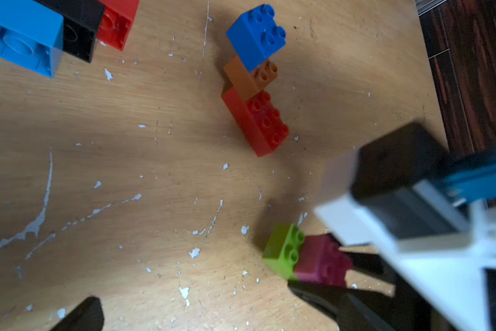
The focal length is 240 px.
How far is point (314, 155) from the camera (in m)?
0.283
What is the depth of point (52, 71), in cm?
14.2
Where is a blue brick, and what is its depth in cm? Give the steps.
Location: (255, 34)
Edges: (234, 49), (277, 25)
Span in the image = √((277 - 234)² + (49 - 25)²) = 49 px
Physical span ≈ 3.7 cm
Depth = focal length × physical span / span in the image = 240 × 3.7 / 49 = 18.1 cm
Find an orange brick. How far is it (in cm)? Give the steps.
Location: (251, 82)
Edges: (232, 83), (268, 59)
Span in the image = √((268 - 232)² + (83 - 59)²) = 43 px
Physical span ≈ 3.5 cm
Depth = focal length × physical span / span in the image = 240 × 3.5 / 43 = 19.5 cm
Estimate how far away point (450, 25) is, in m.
0.599
